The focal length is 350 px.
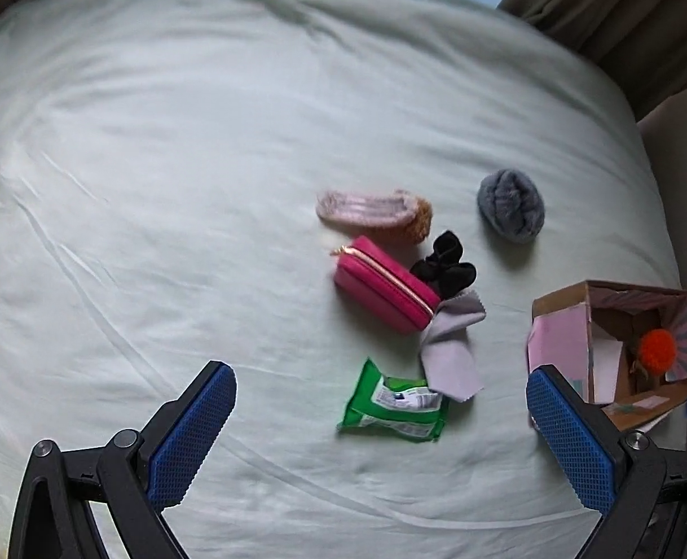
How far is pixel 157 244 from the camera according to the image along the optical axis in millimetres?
303

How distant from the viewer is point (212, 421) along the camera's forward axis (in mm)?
95

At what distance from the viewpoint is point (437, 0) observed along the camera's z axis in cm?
45.9

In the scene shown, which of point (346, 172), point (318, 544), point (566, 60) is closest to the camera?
point (318, 544)

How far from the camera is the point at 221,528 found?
0.823 feet

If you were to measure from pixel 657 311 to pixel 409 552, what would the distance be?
53.1cm

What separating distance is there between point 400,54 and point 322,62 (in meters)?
0.120

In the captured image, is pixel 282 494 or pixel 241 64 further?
pixel 241 64

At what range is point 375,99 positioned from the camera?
399 mm

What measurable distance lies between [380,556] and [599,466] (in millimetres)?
323

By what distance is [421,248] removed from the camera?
1.189 ft

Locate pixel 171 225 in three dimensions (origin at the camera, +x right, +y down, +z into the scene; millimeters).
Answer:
(-172, -52, 310)

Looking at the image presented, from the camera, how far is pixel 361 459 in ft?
0.975

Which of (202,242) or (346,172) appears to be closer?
(202,242)

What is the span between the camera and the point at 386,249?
0.354 metres

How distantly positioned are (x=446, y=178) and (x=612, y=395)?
0.391 meters

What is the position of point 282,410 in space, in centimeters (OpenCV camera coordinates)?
(-5.7, 11.9, 29.6)

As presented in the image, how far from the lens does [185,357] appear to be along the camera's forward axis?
0.943 ft

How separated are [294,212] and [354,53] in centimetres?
26.4

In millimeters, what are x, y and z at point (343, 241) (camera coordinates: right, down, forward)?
(0, -38, 345)

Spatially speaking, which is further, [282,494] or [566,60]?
[566,60]

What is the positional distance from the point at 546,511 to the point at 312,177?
1.628ft

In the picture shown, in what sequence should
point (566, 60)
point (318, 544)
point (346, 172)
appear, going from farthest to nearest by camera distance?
point (566, 60)
point (346, 172)
point (318, 544)
